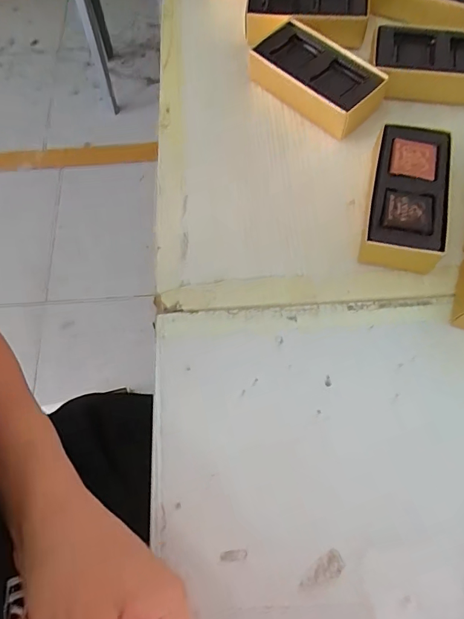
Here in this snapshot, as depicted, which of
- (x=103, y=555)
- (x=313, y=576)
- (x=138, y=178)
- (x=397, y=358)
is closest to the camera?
(x=103, y=555)

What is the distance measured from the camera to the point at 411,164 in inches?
12.74

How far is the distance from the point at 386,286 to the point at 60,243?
1260 mm

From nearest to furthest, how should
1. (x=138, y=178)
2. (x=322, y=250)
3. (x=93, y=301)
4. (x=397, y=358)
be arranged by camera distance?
(x=397, y=358)
(x=322, y=250)
(x=93, y=301)
(x=138, y=178)

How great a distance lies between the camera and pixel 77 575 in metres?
0.183

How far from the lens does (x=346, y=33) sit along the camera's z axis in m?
0.399

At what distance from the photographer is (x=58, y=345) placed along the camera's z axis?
1146 mm

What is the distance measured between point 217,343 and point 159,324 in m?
0.046

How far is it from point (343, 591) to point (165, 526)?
11.3 centimetres

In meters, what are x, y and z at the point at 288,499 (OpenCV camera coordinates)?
(0.036, 0.121, 0.270)

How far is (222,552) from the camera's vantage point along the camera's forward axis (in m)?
0.260

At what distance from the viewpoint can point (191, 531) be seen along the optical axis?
0.867ft

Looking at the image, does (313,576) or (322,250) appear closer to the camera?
(313,576)

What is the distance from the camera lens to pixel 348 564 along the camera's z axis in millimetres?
254

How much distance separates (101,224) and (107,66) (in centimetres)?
63.4

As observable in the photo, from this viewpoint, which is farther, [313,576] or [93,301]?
[93,301]

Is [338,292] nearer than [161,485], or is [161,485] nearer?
[161,485]

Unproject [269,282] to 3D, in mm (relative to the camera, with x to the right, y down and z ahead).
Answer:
(29, -21, 324)

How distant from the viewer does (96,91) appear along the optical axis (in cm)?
159.1

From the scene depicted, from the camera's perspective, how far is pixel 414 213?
303 millimetres

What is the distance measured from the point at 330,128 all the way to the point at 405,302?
6.79 inches

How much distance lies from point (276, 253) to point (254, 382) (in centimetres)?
10.5

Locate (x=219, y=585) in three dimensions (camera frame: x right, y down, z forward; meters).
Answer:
(-0.008, 0.166, 0.253)
